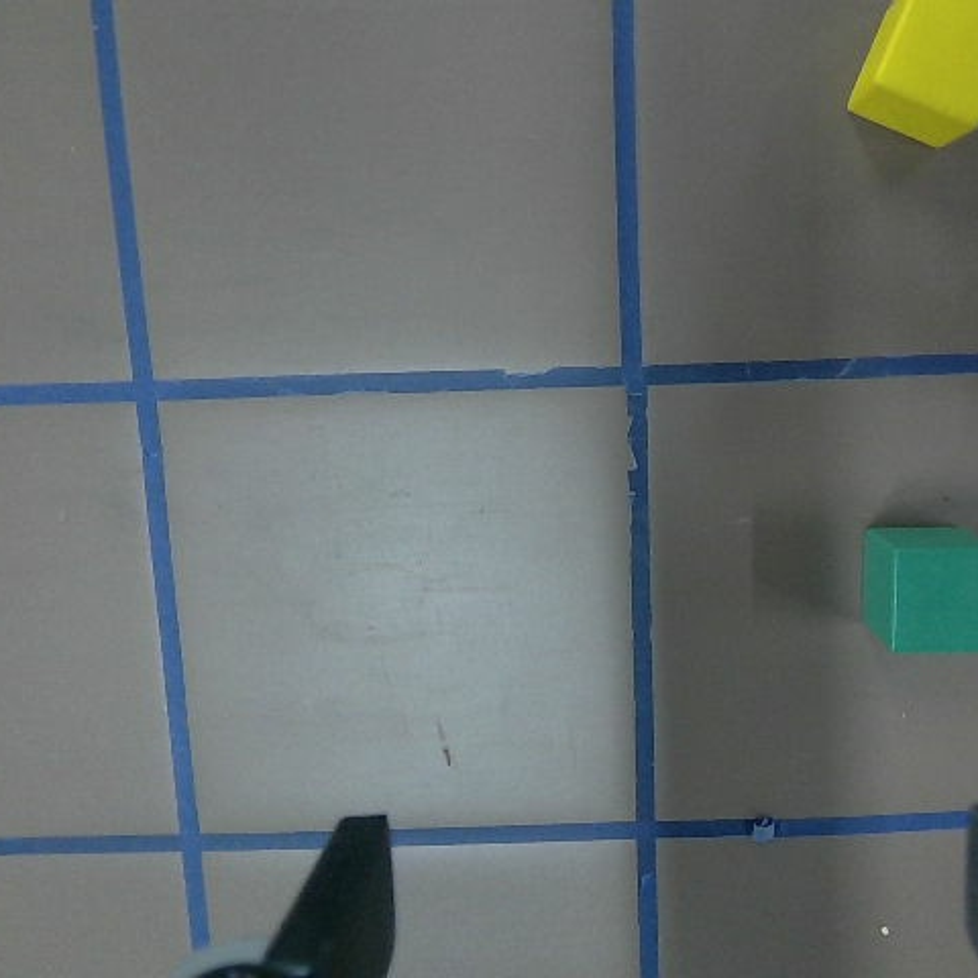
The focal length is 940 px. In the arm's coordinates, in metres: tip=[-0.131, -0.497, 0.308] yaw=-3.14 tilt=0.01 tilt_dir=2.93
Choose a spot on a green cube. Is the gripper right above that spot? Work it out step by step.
Green cube: pixel (930, 575)
Spot straight below the gripper: (623, 535)
Gap right in the picture ≈ 0.137 m
Gap up in the picture ≈ -0.012 m
Picture right, in the arm's axes = (cos(yaw), sin(yaw)) = (cos(-3.14), sin(-3.14)) = (-1.000, -0.002)
Picture up, in the arm's axes = (-sin(yaw), cos(yaw)) = (0.002, -1.000)
Move = gap right × picture right + gap up × picture up = 0.137 × (-1.000, -0.002) + (-0.012) × (0.002, -1.000) = (-0.137, 0.012) m
Goal = tip + move = (-0.131, -0.497) + (-0.137, 0.012) = (-0.268, -0.485) m
Length of the move = √((-0.137)² + 0.012²) = 0.138 m
Lined up (within 0.02 m)? 0.138 ≥ 0.02, so no
